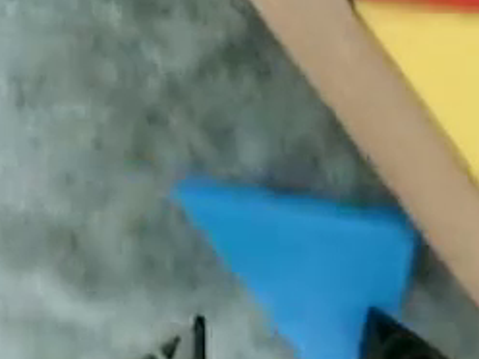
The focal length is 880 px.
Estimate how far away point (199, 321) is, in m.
0.117
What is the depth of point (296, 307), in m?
0.119
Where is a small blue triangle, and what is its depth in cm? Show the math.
Position in the image: (319, 263)
Edges: (259, 302), (382, 209)
Apparent span = sqrt((382 - 259)^2 + (302 - 209)^2) = 154 px
Physical span: about 2.1 cm
Depth = focal length * physical span / apparent span = 880 * 2.1 / 154 = 12.0 cm
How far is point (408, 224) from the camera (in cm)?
11.5
